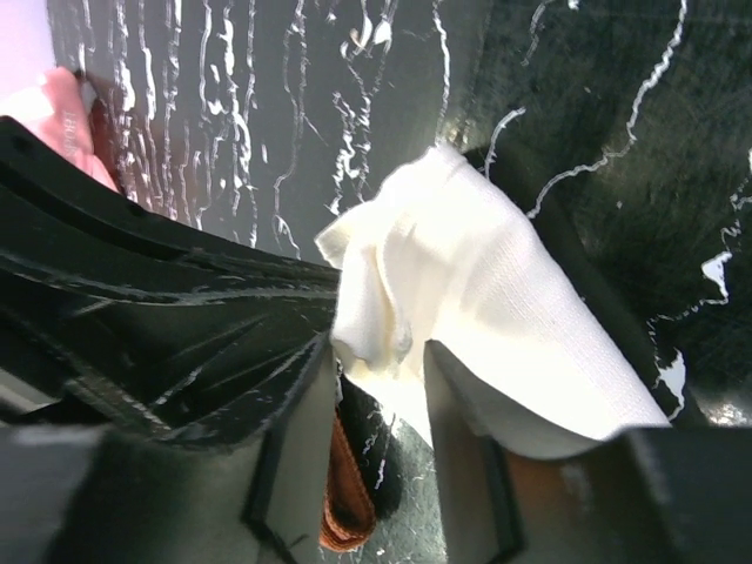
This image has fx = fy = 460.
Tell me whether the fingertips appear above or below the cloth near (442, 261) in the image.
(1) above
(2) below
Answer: 2
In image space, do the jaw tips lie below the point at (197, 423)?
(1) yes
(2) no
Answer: 2
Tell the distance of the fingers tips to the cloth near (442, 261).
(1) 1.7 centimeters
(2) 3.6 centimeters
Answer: 2
